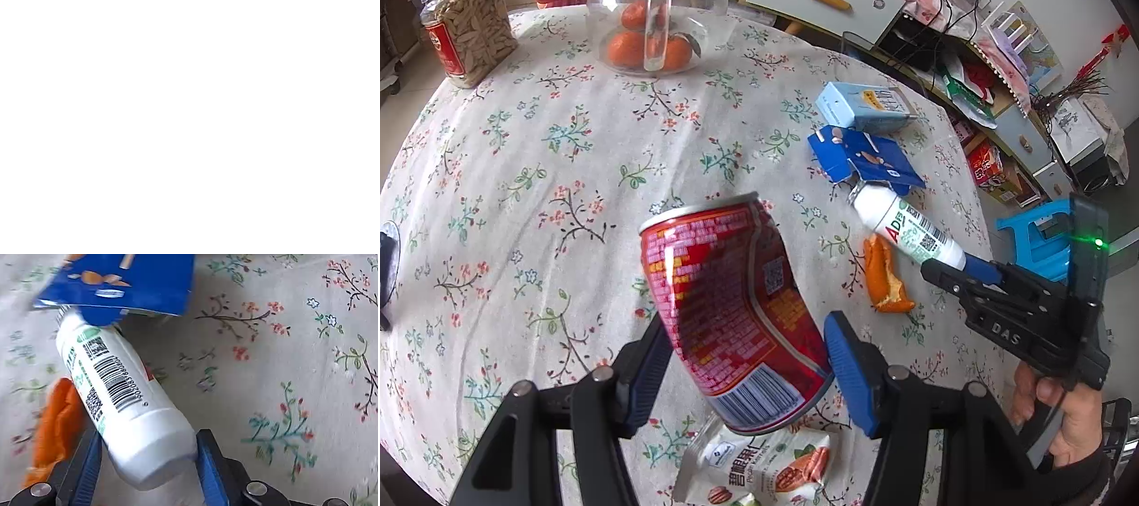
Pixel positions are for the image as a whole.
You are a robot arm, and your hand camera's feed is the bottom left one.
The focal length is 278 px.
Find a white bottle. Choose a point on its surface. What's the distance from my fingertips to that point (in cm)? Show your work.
Where the fingertips would meet: pixel (151, 443), depth ≈ 12.9 cm
White bottle: pixel (129, 397), depth ≈ 11.2 cm
Forward = object depth − fingertip depth = 11.2 − 12.9 = -1.7 cm
Right of the fingertips ≈ -0.9 cm
Down from the fingertips ≈ -2.4 cm
Total distance = √(forward² + right² + down²) = √((-1.7)² + (-0.9)² + (-2.4)²) = 3.1 cm
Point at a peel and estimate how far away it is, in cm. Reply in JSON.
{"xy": [57, 424], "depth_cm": 13.9}
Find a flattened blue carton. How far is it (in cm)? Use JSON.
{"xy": [120, 284], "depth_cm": 15.3}
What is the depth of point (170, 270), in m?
0.159
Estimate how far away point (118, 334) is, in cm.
14.1
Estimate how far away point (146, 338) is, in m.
0.173
